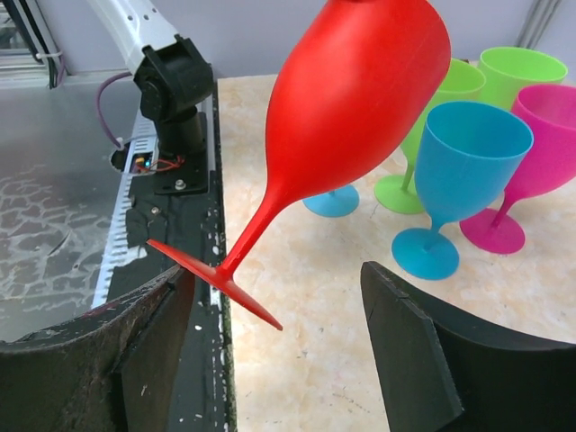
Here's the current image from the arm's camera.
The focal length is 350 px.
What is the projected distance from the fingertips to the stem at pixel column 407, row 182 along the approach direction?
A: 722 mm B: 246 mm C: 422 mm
B
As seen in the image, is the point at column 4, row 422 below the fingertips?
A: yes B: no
A
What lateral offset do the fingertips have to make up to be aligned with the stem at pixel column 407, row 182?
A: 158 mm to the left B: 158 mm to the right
B
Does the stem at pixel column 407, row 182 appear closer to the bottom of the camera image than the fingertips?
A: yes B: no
B
